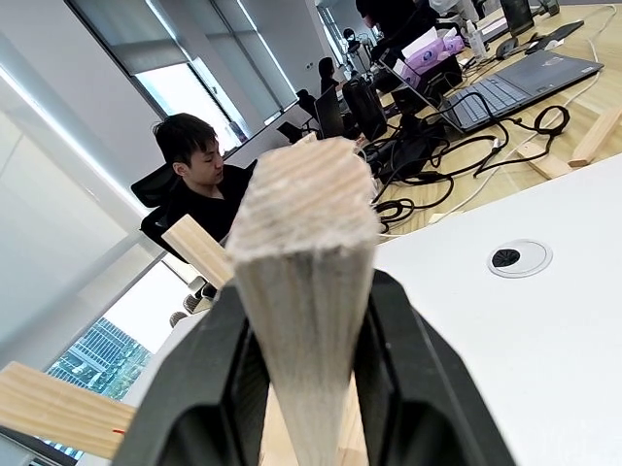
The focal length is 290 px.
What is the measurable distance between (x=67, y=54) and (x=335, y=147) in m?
2.05

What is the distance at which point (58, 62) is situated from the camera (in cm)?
139.4

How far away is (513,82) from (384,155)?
12.86 inches

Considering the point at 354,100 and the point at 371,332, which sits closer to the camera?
the point at 371,332

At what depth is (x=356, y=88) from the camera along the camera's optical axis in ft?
3.38

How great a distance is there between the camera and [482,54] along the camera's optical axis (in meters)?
1.08

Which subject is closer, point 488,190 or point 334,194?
point 334,194

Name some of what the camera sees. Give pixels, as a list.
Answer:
- leg (305,252)

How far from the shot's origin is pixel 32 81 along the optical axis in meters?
1.34

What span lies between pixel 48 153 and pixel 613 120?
7.103ft

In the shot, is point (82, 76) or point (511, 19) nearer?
point (511, 19)

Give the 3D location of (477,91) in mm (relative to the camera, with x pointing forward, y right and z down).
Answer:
(768, 435, -413)

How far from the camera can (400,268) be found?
41.6 centimetres

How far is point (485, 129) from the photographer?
609 mm

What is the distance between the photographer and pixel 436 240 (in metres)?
0.42

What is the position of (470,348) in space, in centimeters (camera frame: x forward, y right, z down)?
(27.4, 14.9, 9.0)

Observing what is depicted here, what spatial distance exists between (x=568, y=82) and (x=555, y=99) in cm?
4.8

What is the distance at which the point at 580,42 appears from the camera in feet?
2.18
